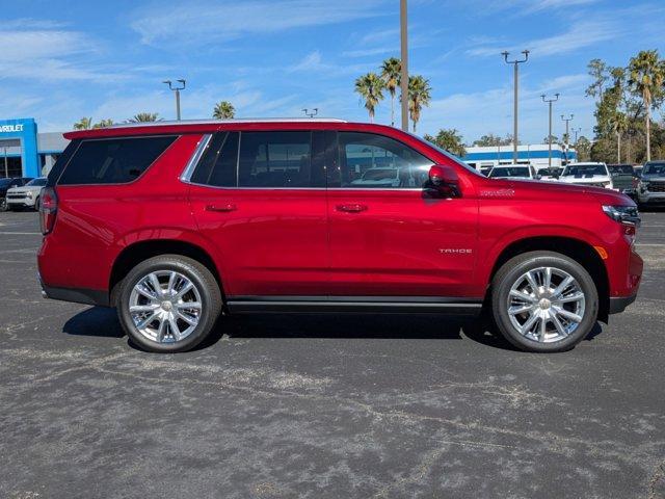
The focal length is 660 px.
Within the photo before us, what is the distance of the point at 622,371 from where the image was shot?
16.1ft

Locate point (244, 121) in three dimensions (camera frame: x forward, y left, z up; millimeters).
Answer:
(5660, 755, 1104)

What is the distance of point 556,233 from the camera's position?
5.25 meters

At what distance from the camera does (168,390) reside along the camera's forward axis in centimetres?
460

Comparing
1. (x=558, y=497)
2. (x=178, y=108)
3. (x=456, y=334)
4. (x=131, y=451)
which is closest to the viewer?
(x=558, y=497)

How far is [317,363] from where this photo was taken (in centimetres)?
521

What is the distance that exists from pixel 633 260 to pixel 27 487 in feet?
15.2

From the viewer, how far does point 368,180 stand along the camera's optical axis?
5414mm

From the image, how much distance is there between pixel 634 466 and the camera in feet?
10.9

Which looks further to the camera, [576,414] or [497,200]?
[497,200]

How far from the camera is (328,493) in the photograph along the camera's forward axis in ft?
10.2

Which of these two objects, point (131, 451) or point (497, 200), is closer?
point (131, 451)

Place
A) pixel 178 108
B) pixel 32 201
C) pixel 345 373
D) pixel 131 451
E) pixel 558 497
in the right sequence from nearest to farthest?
pixel 558 497, pixel 131 451, pixel 345 373, pixel 32 201, pixel 178 108

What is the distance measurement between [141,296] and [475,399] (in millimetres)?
2902

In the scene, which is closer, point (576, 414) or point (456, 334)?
point (576, 414)

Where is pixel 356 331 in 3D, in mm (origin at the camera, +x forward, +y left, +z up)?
(6285, -233, -779)

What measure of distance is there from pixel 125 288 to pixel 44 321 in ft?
6.17

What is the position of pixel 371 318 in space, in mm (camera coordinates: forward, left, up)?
(6824, -404, -717)

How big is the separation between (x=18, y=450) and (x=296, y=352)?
2395mm

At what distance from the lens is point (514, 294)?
5.34 meters

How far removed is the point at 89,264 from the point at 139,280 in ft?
1.44

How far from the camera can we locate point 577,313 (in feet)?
17.6

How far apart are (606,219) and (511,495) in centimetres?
291
